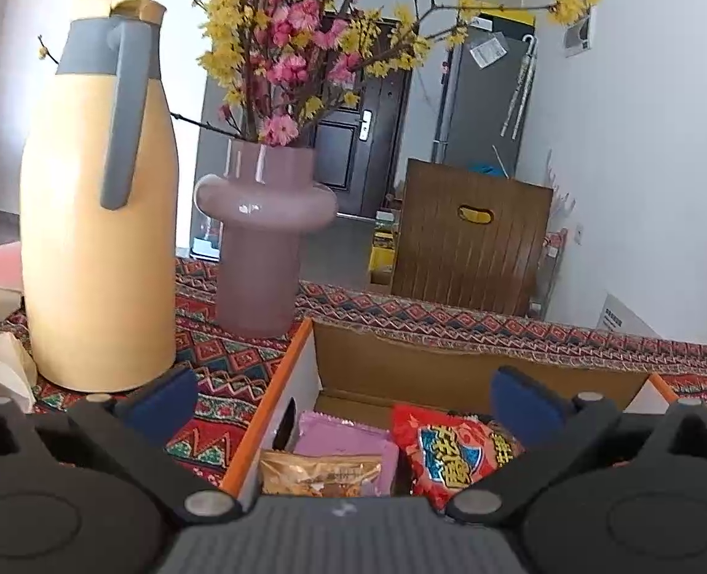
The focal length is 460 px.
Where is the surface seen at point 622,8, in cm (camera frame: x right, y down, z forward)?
(111.9, -111.8, 138.8)

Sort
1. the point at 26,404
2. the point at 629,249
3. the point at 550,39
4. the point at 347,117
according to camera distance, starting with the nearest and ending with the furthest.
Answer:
the point at 26,404
the point at 629,249
the point at 550,39
the point at 347,117

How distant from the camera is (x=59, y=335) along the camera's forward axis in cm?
30.0

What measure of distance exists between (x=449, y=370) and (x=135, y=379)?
260mm

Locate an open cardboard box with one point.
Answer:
(289, 377)

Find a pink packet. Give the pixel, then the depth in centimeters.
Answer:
(345,441), 27.6 centimeters

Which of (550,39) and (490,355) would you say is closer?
(490,355)

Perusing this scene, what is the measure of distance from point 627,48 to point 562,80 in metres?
0.73

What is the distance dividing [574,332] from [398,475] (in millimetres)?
469

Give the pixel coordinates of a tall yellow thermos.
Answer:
(99, 217)

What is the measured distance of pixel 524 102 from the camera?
2711mm

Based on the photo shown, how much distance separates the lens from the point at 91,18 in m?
0.25

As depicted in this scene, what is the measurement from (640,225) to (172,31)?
2565mm

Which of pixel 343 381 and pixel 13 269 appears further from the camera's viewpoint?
pixel 13 269

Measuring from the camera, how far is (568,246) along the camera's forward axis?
6.212 feet

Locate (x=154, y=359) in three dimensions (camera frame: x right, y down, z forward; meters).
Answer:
(-0.165, 0.062, 0.355)

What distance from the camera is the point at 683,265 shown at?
1045 millimetres

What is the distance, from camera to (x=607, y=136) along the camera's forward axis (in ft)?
5.22

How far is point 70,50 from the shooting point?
25.7 centimetres

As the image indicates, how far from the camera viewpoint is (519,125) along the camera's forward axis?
2769 mm
